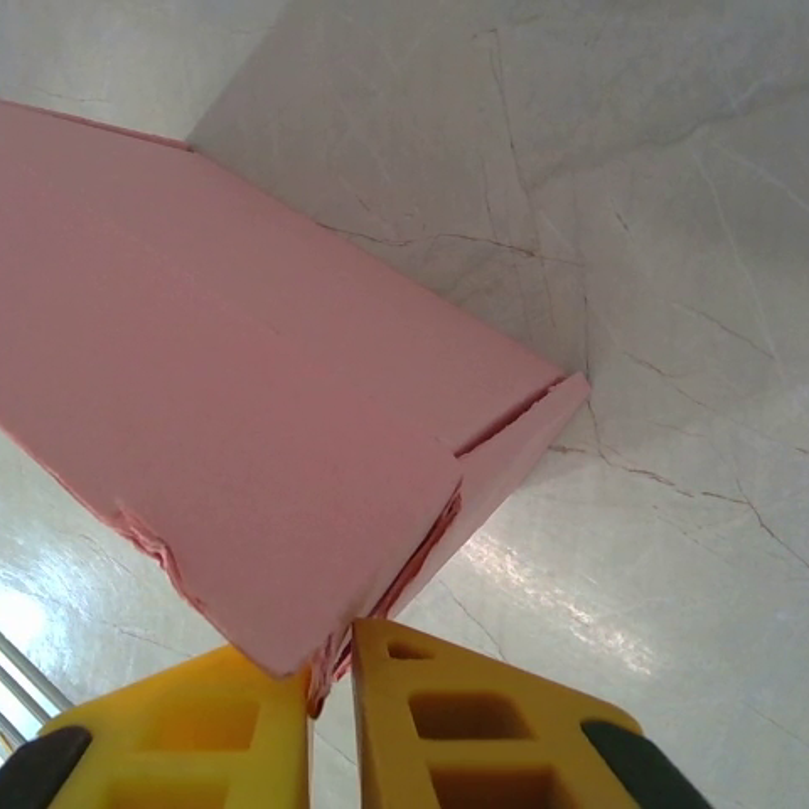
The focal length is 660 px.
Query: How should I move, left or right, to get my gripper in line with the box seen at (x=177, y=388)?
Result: left
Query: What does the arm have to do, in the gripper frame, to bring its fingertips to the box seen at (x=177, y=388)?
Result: 2.1 cm to the left, 3.5 cm up, 1.4 cm forward
